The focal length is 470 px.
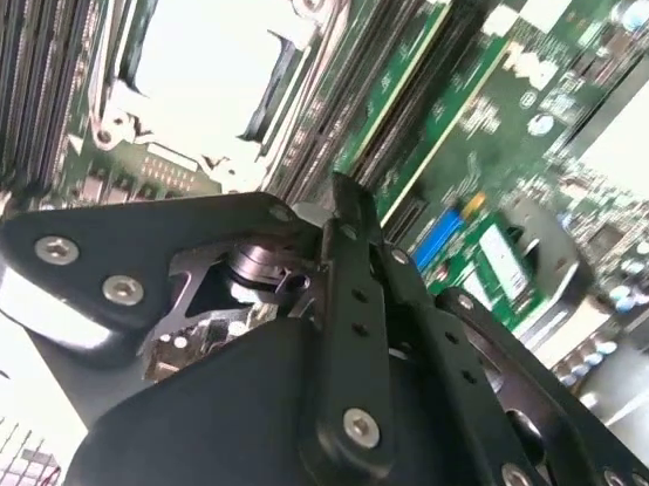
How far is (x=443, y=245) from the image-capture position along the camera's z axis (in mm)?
197

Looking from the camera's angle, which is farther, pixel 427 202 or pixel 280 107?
pixel 427 202

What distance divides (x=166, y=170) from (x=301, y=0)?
8.6 cm

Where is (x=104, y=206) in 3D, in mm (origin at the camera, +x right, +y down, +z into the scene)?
(-43, -7, 89)

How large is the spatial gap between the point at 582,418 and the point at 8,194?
0.21 m

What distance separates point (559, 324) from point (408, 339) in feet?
0.21

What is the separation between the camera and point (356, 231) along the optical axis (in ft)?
0.43

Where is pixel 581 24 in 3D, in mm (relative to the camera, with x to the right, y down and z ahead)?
(88, -75, 157)

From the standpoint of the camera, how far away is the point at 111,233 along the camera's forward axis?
8.4 cm

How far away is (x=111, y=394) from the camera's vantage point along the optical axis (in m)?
0.07

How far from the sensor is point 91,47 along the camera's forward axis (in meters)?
0.16

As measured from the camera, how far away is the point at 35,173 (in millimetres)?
189

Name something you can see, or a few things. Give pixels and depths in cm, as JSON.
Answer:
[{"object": "CPU socket", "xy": [206, 52], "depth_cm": 15.6}]

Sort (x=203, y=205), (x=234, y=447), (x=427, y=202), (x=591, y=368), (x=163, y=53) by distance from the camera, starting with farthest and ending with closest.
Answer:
(x=591, y=368)
(x=427, y=202)
(x=163, y=53)
(x=203, y=205)
(x=234, y=447)

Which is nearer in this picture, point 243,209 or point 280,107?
point 243,209

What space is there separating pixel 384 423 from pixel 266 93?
129 millimetres

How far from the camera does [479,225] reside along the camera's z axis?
0.584 ft

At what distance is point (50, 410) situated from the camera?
7.1cm
